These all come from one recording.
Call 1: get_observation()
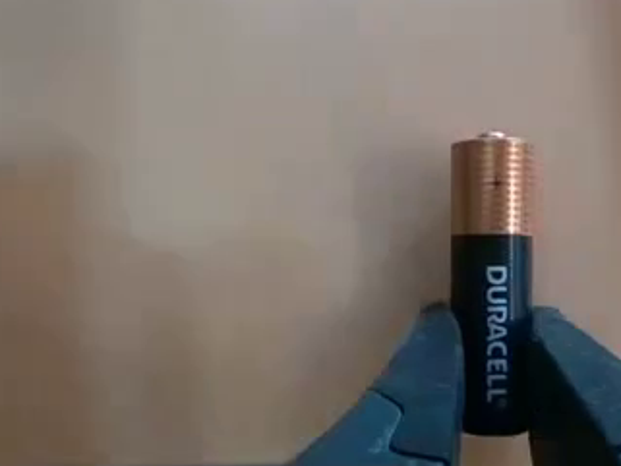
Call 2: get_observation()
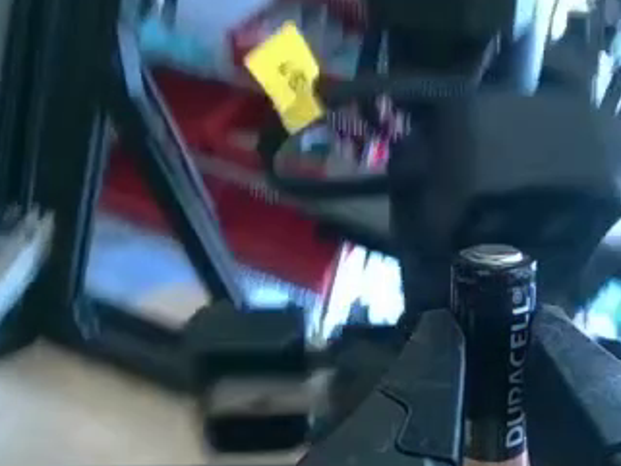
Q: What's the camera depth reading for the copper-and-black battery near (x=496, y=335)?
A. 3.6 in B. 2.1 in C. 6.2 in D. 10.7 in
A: A
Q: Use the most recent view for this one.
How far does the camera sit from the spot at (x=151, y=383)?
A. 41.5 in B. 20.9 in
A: B
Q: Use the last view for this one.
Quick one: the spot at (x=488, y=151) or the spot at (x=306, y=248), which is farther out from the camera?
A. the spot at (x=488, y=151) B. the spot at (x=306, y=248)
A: B
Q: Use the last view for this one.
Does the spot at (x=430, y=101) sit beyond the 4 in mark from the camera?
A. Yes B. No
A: A
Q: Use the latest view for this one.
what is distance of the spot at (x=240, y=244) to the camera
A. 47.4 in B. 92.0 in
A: B
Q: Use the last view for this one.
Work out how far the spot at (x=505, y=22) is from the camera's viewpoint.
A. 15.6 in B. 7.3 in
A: B
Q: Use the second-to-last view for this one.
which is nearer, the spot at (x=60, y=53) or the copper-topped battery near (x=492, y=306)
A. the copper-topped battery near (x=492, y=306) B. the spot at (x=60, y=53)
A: A
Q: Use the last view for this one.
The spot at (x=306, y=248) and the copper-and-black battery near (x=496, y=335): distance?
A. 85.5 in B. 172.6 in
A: A
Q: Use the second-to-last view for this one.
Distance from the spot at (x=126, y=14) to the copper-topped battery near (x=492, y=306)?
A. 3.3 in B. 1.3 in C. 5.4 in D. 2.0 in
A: A
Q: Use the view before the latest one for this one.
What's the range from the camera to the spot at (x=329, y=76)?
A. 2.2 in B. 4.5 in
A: B
